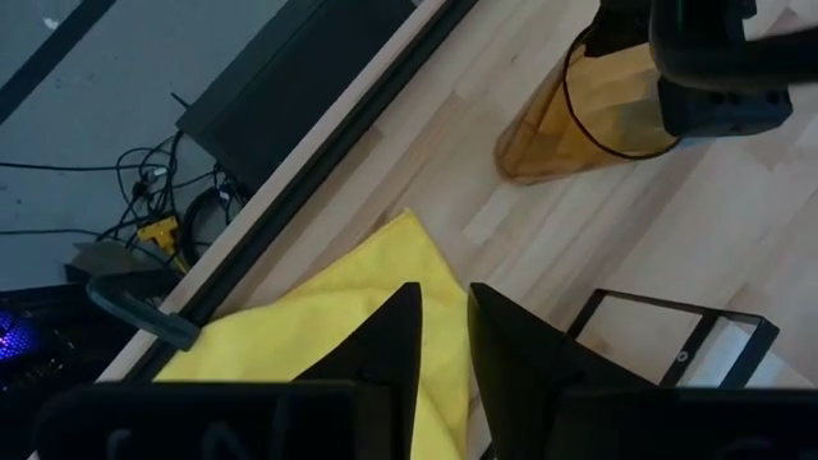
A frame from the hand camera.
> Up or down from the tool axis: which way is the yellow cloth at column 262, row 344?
You'd move down.
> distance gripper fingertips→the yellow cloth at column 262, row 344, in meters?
That's about 0.293m.
